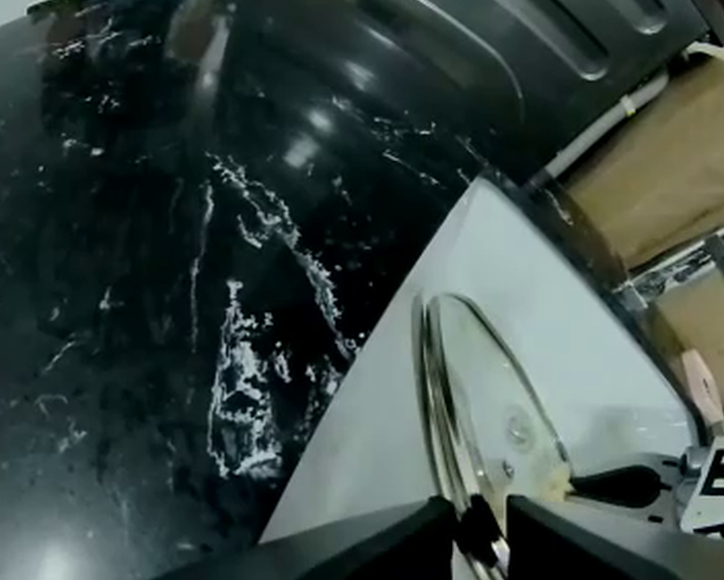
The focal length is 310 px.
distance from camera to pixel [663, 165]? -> approx. 240 mm
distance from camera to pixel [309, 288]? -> approx. 105 mm
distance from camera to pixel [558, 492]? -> approx. 198 mm
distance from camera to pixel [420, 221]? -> approx. 147 mm
